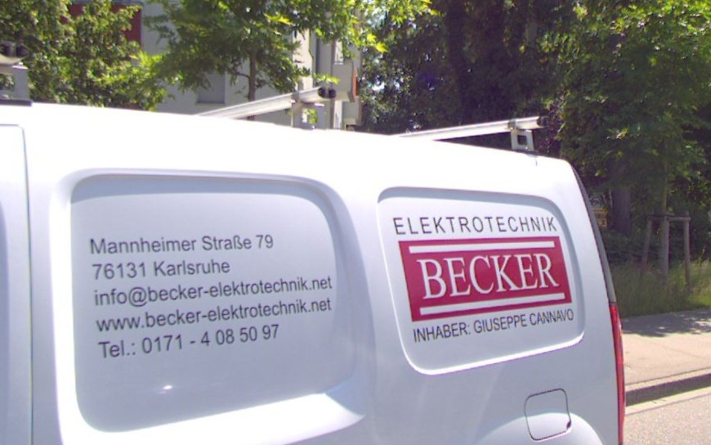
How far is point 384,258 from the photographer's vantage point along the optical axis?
229 centimetres

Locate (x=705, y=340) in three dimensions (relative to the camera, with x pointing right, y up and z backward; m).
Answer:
(3.93, -1.27, -9.00)

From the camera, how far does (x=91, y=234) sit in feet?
5.80

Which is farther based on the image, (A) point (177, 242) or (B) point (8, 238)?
(A) point (177, 242)

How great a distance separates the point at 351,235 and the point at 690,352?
6.91 metres

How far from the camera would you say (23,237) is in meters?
1.65

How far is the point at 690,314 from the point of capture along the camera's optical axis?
11.0 metres

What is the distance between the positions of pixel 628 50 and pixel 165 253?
41.3ft

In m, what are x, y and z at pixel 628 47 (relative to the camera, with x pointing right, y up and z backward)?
(4.48, 2.76, -13.17)

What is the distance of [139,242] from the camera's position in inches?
73.1

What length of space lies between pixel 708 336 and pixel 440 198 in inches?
312

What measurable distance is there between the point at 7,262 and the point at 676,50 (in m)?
12.8

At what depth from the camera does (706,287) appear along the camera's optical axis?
12.6 meters

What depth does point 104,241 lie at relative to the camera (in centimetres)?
178

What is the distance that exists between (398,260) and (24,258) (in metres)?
1.03

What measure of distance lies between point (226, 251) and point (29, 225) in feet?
1.50

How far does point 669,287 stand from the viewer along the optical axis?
486 inches

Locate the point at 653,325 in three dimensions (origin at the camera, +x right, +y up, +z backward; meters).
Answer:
(3.69, -1.22, -9.96)

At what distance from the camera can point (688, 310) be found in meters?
11.5
